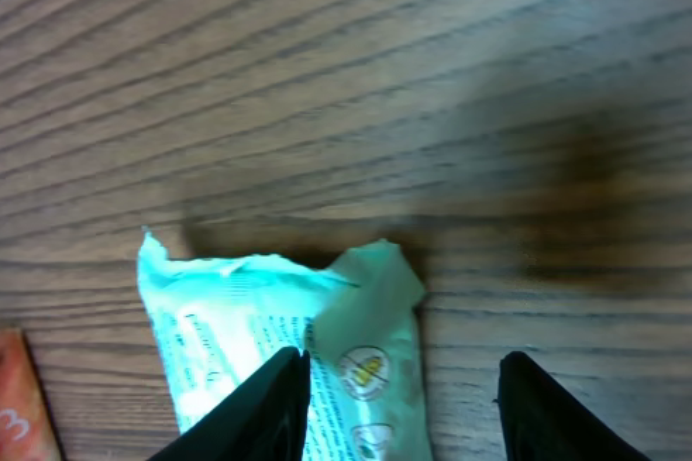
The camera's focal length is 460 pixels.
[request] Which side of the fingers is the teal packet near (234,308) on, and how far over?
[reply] 43 millimetres left
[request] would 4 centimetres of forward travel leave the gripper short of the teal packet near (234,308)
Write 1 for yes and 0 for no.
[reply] 0
